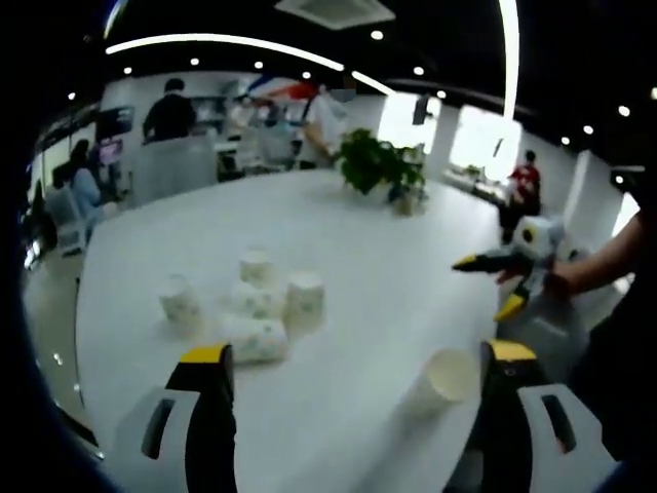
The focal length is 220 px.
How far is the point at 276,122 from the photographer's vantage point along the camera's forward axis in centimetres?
327.4

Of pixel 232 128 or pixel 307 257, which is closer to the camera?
pixel 307 257

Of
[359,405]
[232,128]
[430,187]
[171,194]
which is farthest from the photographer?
[232,128]

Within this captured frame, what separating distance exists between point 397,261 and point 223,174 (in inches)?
101.31

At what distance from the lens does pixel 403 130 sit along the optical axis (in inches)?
181.61

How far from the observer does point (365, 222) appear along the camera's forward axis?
72.7 centimetres

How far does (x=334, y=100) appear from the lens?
4.260 ft

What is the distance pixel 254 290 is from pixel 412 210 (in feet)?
2.35

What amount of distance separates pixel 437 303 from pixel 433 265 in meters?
0.15

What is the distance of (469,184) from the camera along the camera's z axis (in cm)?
274.2

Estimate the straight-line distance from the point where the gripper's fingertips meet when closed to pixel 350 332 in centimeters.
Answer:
22.8

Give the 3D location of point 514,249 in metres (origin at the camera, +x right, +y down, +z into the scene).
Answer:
(0.282, -0.007, 0.303)

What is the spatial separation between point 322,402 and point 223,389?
8.24 inches

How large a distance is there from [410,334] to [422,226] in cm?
53.2

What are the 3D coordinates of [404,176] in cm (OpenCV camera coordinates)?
(20.9, -30.2, 80.8)

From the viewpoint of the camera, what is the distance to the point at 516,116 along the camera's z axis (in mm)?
3022

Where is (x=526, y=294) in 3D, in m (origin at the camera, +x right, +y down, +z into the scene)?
(0.242, 0.057, 0.229)

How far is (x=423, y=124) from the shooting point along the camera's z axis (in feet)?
5.87

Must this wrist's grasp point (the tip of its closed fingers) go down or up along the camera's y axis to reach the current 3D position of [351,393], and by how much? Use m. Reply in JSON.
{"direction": "down", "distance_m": 0.135}

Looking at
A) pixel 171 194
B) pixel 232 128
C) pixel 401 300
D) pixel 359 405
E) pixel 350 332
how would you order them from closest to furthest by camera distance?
pixel 359 405 → pixel 350 332 → pixel 401 300 → pixel 171 194 → pixel 232 128

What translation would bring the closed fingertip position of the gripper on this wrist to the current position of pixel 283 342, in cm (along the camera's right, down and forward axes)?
(-8.3, 6.3, 12.7)

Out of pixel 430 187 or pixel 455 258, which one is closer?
pixel 455 258

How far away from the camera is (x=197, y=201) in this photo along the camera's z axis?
67.7cm

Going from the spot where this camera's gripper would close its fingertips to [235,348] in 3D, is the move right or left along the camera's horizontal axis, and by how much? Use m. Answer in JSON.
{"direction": "left", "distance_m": 0.137}

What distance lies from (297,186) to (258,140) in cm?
181.5

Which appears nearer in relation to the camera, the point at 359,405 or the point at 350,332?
the point at 359,405

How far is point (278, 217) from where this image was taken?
2.157 ft
